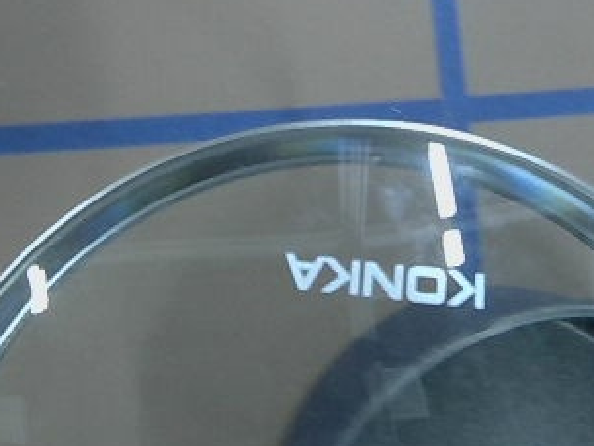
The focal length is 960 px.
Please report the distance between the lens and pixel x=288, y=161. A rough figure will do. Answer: It's about 23 centimetres away.
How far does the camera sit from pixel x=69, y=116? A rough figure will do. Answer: About 36 centimetres.
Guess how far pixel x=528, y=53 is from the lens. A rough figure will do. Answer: It's roughly 36 centimetres from the lens.
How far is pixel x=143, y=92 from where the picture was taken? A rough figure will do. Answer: Roughly 36 centimetres.
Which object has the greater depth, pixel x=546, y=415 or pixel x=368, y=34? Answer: Pixel x=368, y=34 is deeper.
